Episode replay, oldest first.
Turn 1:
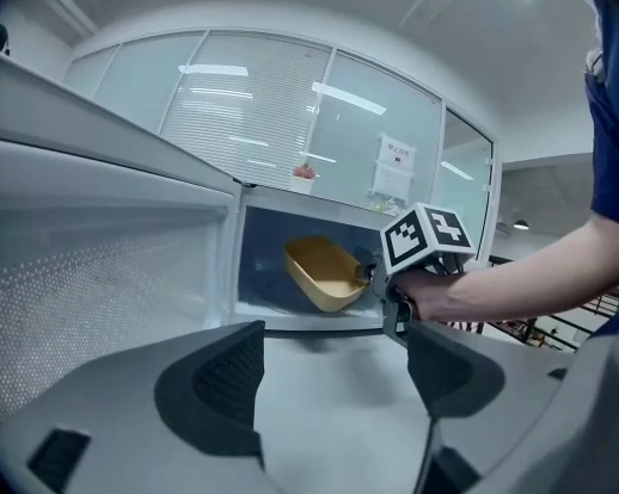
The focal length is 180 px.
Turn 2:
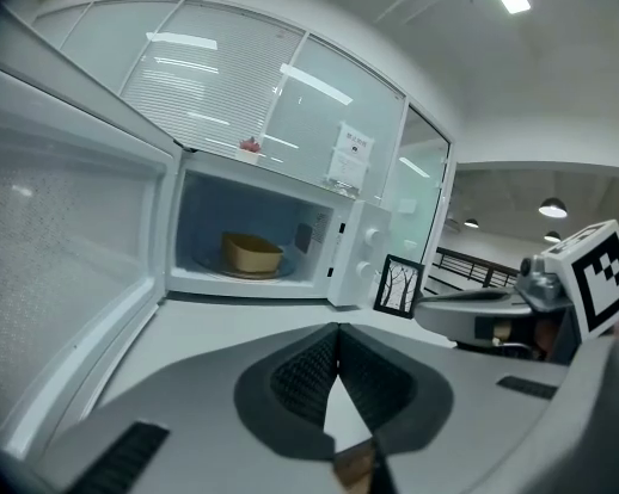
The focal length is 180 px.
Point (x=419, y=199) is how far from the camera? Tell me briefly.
Measured from the camera, point (x=419, y=199) is 72 inches away.
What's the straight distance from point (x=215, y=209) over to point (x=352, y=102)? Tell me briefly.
The Euclidean distance from point (x=215, y=209) to point (x=352, y=102) measures 55 inches.
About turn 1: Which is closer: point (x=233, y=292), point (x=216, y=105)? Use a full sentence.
Comparing point (x=233, y=292) and point (x=216, y=105), the smaller distance from the camera belongs to point (x=233, y=292).
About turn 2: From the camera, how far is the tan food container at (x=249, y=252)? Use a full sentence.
The estimated depth of the tan food container at (x=249, y=252) from the camera is 14 inches.
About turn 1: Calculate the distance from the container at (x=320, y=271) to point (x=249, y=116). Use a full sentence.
As the crow flies, the container at (x=320, y=271) to point (x=249, y=116) is 48 inches.
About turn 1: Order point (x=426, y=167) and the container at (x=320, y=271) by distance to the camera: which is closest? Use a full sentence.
Comparing how far point (x=426, y=167) and the container at (x=320, y=271) are from the camera, the nearer is the container at (x=320, y=271).
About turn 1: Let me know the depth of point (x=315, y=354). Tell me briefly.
The camera sees point (x=315, y=354) at a depth of 11 inches.
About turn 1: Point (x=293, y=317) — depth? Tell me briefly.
Point (x=293, y=317) is at a depth of 12 inches.
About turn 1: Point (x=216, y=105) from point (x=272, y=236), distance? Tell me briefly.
The distance of point (x=216, y=105) from point (x=272, y=236) is about 46 inches.
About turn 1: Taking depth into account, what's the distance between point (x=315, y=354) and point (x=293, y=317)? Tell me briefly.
The Euclidean distance from point (x=315, y=354) to point (x=293, y=317) measures 3 inches.
